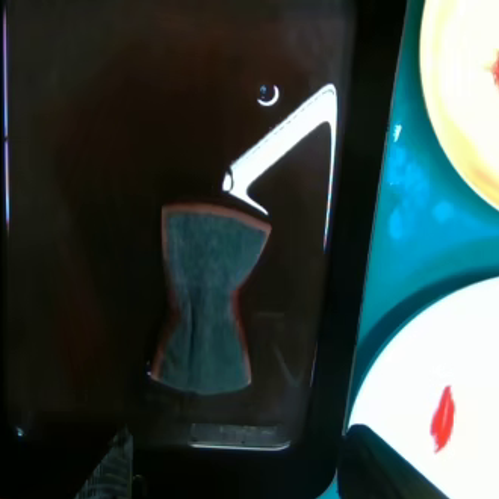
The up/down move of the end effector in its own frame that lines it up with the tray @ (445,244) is 31 millimetres down.
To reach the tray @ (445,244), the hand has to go right.
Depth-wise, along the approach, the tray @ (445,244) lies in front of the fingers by 177 millimetres.
